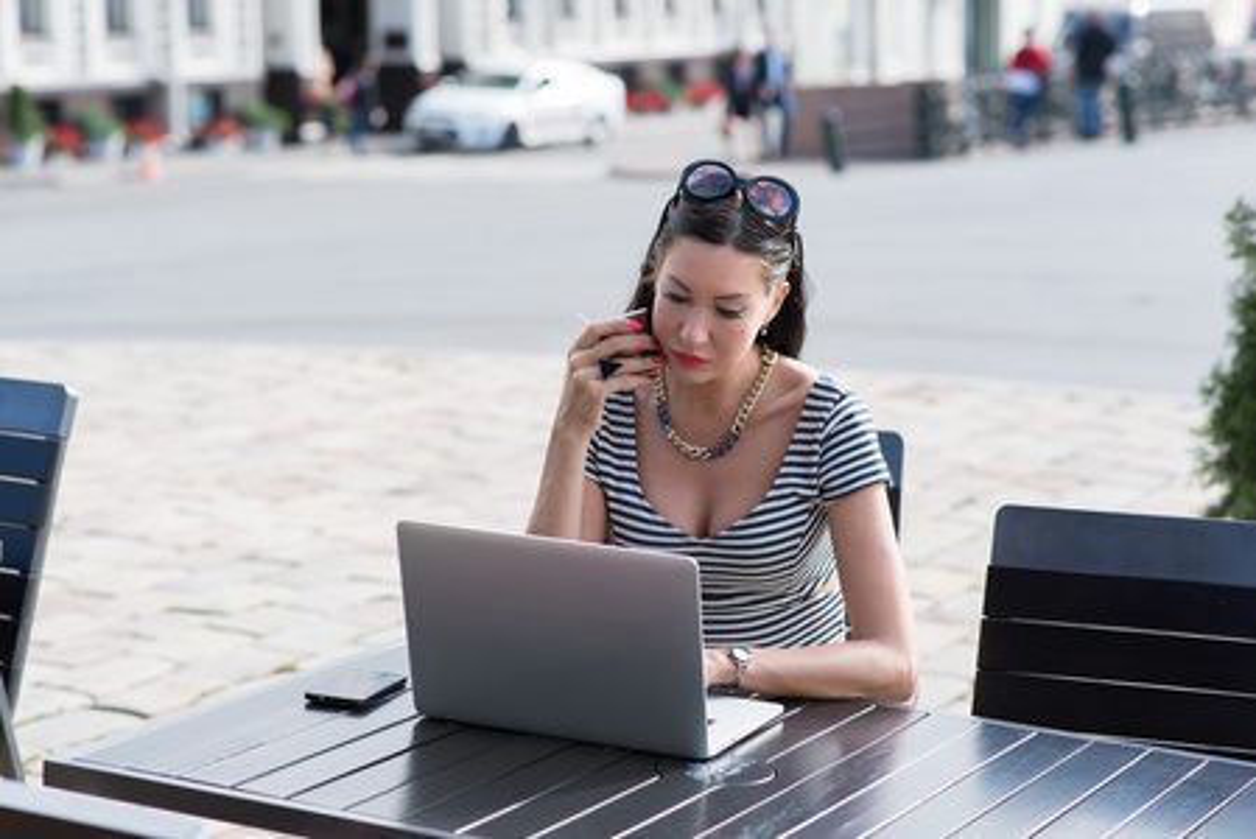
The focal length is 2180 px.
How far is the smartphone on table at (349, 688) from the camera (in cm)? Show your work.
Edge pixels: (306, 690), (403, 689)
Actual span ≈ 15.2 cm
Apparent span = √((403 - 306)² + (690 - 689)²) = 97 px
Distance from the camera = focal length · actual span / apparent span = 2180 · 15.2 / 97 = 341.6 cm
